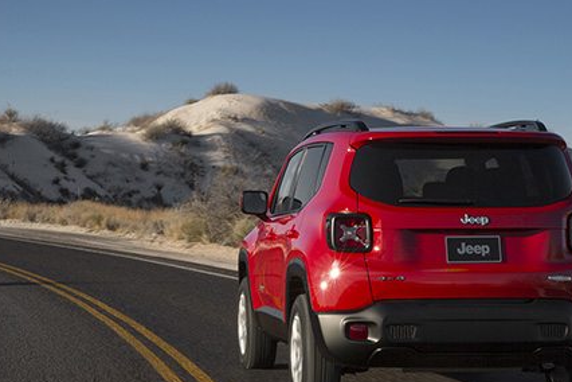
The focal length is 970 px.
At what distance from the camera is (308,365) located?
686 centimetres

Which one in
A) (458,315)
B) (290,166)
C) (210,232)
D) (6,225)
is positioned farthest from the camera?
(6,225)

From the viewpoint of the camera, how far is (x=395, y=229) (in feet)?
20.9

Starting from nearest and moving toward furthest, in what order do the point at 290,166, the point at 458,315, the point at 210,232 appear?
the point at 458,315, the point at 290,166, the point at 210,232

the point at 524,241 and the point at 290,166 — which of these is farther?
the point at 290,166

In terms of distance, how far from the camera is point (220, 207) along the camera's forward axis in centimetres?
2624

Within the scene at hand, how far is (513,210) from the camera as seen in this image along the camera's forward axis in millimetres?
6440

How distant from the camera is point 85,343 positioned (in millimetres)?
9819

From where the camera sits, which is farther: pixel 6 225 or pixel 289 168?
pixel 6 225

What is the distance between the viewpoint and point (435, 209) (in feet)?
21.1

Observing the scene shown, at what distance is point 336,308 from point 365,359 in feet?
1.23

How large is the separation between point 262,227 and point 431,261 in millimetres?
2603

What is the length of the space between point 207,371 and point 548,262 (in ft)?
11.0

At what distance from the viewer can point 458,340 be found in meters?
6.28

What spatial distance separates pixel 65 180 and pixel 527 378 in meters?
59.2

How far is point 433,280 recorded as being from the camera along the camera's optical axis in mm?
6325

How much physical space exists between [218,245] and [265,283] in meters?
17.1

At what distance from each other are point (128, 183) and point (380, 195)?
61.7 metres

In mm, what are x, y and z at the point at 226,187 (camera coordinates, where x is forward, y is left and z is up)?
(26579, 1644, 92)

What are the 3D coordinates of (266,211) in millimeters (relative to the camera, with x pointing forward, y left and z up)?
(8608, 175, -183)

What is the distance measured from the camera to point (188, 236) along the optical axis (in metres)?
26.4

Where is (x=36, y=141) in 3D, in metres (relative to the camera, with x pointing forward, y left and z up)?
(70.38, 18.34, 3.58)
